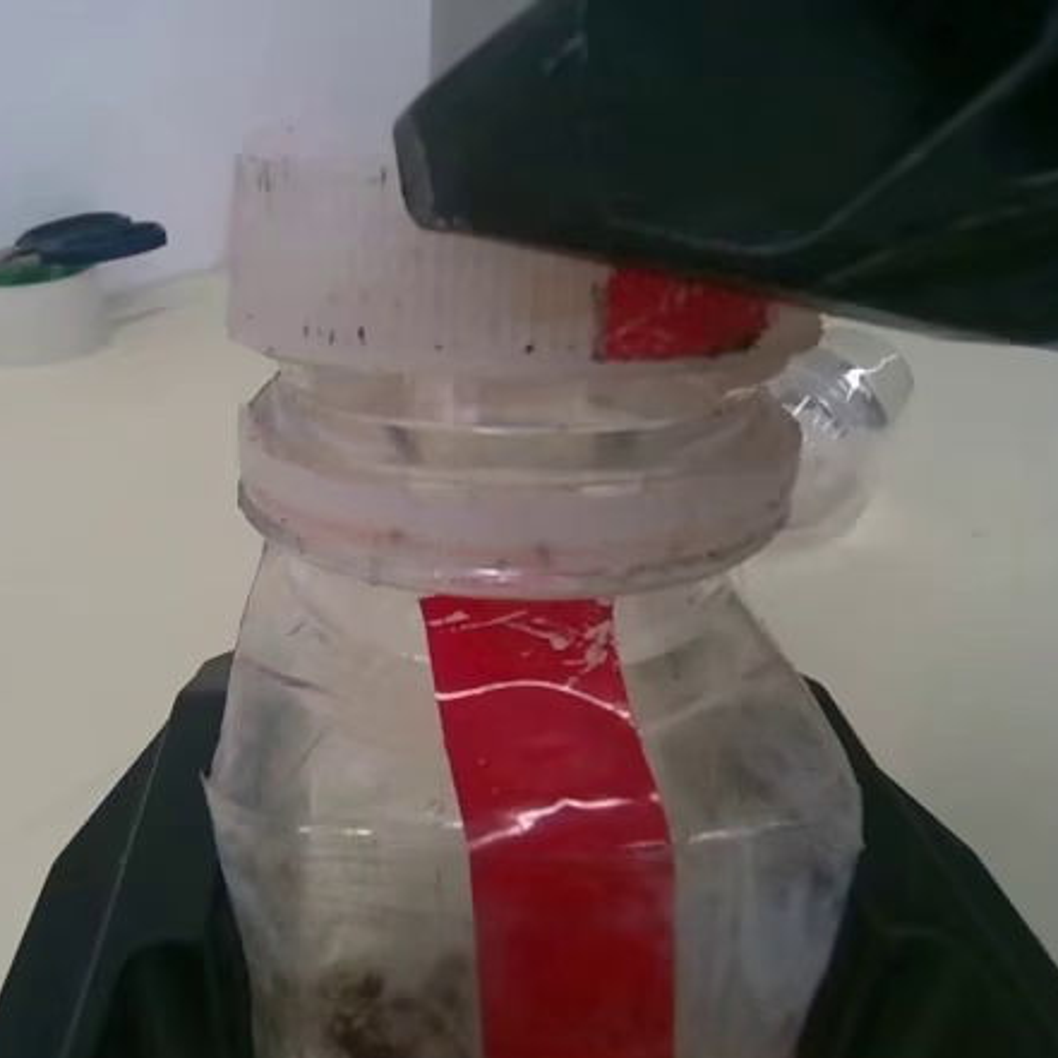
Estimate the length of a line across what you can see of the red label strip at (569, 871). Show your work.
Physical span ≈ 1.2 cm
Opposite edges: (474, 883), (669, 859)
Span in the image = √((669 − 474)² + (883 − 859)²) = 196 px
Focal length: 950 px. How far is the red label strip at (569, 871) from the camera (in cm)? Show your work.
Depth = focal length × physical span ÷ span in the image = 950 × 1.2 ÷ 196 = 5.8 cm
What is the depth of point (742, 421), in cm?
6.2
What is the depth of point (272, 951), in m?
0.062
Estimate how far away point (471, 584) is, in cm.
6.1
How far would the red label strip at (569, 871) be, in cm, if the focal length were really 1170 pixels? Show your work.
Depth = focal length × physical span ÷ span in the image = 1170 × 1.2 ÷ 196 = 7.2 cm
